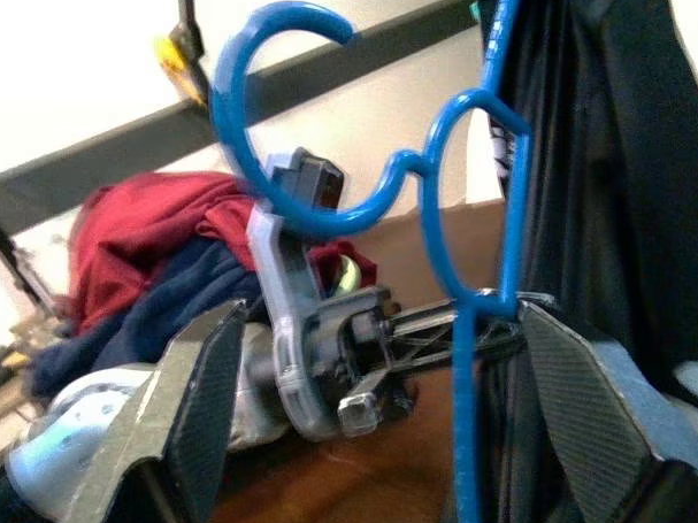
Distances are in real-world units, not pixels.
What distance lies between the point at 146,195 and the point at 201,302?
12.0 centimetres

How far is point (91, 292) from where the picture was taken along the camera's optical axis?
0.367m

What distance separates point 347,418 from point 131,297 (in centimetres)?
24.5

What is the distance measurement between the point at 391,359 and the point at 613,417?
13.7cm

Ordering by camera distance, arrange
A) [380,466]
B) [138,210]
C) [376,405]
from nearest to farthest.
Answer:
[376,405], [380,466], [138,210]

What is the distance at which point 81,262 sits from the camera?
37.7cm

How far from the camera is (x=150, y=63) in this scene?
2.847 ft

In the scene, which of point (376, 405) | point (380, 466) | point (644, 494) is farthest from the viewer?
point (380, 466)

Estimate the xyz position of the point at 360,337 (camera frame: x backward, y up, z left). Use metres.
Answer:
(-0.213, -0.034, -0.005)

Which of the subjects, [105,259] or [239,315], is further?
[105,259]

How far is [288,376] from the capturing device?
20.8 centimetres

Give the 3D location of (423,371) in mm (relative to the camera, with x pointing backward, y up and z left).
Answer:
(-202, -48, -32)

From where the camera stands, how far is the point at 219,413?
0.276ft

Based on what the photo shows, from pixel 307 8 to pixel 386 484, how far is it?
0.263 m

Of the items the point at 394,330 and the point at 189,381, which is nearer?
the point at 189,381

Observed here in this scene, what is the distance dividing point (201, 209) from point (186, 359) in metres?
0.312

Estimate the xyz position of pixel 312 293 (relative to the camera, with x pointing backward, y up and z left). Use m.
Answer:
(-0.234, -0.016, 0.018)

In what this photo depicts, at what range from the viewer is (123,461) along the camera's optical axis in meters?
0.067

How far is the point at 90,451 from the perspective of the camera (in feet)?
0.762

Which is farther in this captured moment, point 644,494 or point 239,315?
point 239,315

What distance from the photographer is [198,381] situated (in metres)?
0.078

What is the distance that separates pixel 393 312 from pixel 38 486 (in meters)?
0.193

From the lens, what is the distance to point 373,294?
0.217m
